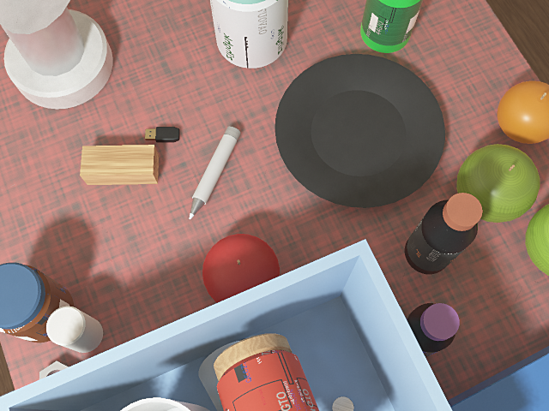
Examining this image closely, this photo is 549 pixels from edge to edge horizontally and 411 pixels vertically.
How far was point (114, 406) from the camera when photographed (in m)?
0.619

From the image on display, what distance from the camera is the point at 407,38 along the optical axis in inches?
29.12

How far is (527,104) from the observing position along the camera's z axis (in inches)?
25.95

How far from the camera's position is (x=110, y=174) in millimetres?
670

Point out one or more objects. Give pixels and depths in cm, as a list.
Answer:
- cylinder [74,330]: 58.0 cm
- marker [214,169]: 68.4 cm

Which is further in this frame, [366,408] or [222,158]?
[222,158]

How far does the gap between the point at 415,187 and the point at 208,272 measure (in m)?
0.239

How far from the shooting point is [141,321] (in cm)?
64.8

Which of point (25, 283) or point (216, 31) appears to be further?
point (216, 31)

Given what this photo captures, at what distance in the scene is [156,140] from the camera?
2.317 feet

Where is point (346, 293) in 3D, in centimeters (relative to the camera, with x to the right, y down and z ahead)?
(6.9, 8.4, 61.4)

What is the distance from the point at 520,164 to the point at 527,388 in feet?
0.691

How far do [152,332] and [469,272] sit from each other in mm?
349

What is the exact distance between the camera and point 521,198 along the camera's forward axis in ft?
2.037

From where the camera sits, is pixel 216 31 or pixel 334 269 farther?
pixel 216 31

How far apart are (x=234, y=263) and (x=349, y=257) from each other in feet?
0.459

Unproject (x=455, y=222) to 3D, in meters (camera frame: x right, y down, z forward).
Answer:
(0.151, 0.014, 0.534)

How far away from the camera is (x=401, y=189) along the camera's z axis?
0.678 meters
